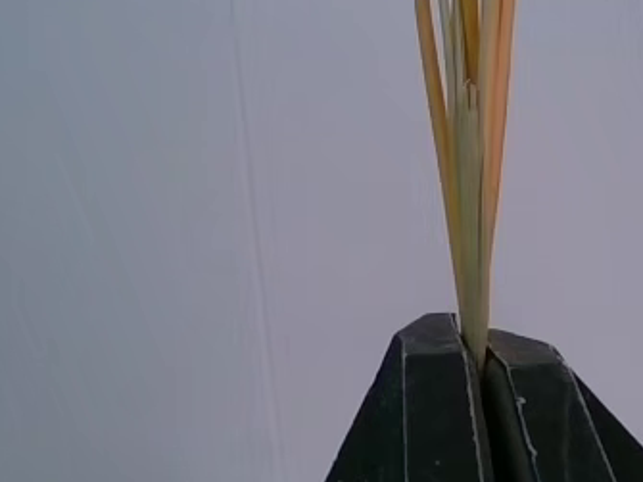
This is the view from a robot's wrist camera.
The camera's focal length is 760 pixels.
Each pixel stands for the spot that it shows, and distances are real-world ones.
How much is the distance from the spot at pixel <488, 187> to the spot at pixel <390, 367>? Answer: My estimate is 1.0 inches.
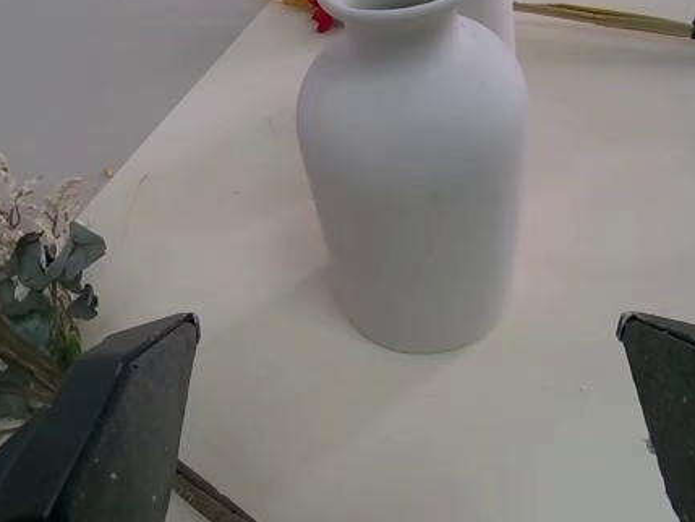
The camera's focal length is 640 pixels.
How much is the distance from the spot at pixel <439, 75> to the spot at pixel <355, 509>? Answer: My estimate is 5.9 inches.
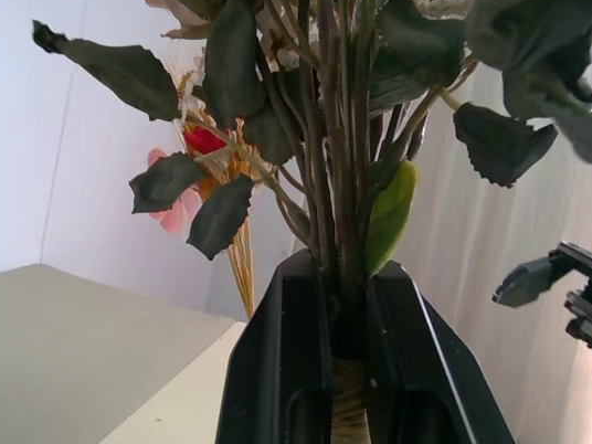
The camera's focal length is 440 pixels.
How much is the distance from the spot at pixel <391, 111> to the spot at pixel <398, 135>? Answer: My estimate is 0.2 inches.
